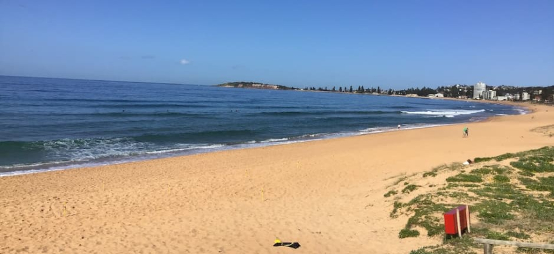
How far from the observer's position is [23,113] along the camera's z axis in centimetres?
3394

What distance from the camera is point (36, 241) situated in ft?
27.1

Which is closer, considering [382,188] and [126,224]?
[126,224]

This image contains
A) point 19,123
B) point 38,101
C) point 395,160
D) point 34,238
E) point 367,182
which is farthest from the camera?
point 38,101

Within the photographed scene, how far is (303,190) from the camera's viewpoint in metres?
13.0

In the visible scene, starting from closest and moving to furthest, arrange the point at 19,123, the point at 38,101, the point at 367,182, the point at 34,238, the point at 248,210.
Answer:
the point at 34,238 → the point at 248,210 → the point at 367,182 → the point at 19,123 → the point at 38,101

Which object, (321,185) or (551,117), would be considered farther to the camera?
(551,117)

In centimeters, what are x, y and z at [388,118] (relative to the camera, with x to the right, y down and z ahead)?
(1634, -118, 4966)

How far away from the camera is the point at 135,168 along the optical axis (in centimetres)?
1658

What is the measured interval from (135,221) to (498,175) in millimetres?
10837

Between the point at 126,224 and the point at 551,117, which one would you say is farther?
the point at 551,117

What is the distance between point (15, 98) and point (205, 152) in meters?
44.3

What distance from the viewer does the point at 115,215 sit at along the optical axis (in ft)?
33.6

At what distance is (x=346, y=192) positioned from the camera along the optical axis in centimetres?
1262

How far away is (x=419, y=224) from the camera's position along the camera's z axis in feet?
25.7

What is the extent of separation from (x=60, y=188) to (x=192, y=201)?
17.8 ft

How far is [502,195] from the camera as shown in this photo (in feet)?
28.3

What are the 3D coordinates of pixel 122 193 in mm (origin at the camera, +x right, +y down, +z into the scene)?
(-5638, 2432, 12352)

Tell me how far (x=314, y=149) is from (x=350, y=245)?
582 inches

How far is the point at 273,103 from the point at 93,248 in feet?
227

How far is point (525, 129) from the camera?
3192cm

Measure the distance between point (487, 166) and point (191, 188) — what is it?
10513mm

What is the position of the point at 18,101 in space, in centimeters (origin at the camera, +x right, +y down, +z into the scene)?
(-3449, -338, 4500)
